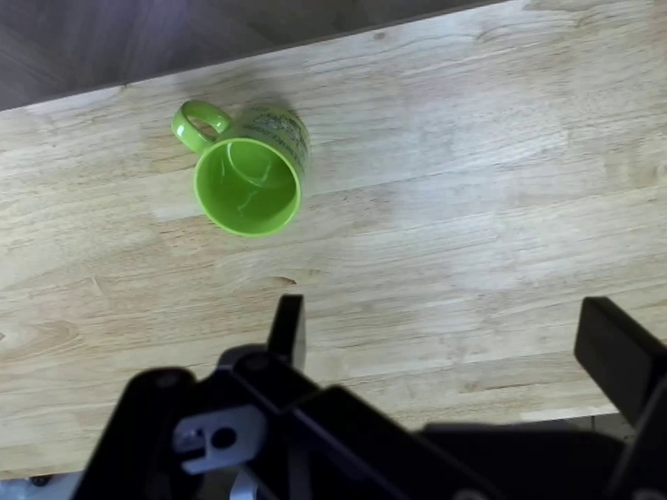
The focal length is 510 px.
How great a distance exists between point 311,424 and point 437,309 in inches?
19.86

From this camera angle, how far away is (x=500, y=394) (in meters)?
0.643

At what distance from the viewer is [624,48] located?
0.423m

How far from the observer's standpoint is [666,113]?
0.448 metres

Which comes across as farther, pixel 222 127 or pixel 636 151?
pixel 636 151

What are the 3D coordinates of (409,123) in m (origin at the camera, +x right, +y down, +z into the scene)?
(0.070, -0.117, 0.467)

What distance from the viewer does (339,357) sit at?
0.624 m

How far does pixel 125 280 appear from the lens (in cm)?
57.9

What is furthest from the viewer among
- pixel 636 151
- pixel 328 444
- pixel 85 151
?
pixel 85 151

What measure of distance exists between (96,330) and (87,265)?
0.306 ft

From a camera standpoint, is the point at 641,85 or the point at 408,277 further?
the point at 408,277

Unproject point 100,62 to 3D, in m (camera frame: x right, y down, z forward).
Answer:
(-0.514, -0.414, 1.146)

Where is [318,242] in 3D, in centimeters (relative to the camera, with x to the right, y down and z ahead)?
(-1.6, -0.8, 53.9)

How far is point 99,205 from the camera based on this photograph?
53.2 cm

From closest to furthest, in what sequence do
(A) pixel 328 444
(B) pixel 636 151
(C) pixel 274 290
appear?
(A) pixel 328 444, (B) pixel 636 151, (C) pixel 274 290

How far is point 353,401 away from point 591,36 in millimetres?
440

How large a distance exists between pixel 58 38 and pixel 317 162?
93.7 cm

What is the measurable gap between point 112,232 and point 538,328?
48.5cm

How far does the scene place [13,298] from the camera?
1.975 feet

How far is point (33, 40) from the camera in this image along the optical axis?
1.132 m

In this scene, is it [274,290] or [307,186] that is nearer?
[307,186]

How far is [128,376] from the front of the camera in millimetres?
659

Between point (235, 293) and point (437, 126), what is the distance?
0.286 meters
